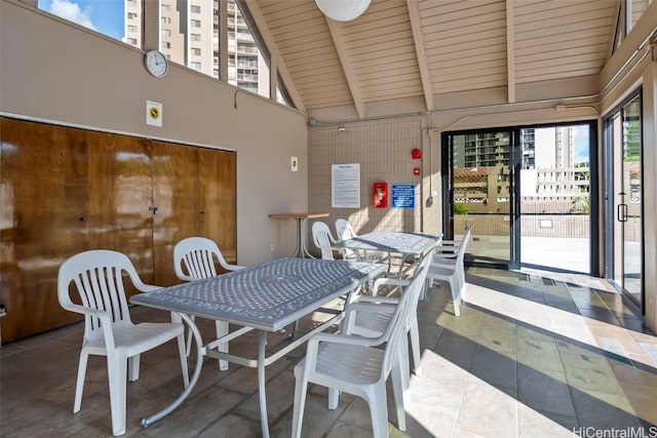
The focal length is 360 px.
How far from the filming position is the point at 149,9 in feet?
14.0

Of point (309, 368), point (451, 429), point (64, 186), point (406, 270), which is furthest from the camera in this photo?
point (406, 270)

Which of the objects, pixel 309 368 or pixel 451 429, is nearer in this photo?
pixel 309 368

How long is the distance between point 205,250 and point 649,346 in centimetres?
380

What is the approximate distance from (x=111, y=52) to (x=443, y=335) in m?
4.45

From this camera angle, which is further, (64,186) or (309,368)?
(64,186)

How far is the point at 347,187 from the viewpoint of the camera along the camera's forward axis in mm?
7344

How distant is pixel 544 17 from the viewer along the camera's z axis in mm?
5023

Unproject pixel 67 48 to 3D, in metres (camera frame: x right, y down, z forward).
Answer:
(-2.53, -1.65, 3.51)

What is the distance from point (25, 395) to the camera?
2314mm

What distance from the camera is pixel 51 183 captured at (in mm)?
3443

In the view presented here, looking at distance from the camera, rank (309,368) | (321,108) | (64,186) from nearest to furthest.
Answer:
(309,368)
(64,186)
(321,108)

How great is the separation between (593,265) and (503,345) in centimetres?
363

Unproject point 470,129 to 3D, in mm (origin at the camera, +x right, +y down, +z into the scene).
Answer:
(2502, -1572, 6359)

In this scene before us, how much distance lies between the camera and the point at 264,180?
20.7 feet

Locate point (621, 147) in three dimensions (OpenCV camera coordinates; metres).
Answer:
(3.77, -0.92, 4.65)

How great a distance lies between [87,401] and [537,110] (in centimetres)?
672

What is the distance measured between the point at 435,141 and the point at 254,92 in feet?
10.9

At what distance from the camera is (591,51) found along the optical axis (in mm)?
5230

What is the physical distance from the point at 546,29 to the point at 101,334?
20.8 ft

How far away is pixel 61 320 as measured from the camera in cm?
355

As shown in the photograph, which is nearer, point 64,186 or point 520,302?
point 64,186

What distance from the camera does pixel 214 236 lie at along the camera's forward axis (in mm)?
5293
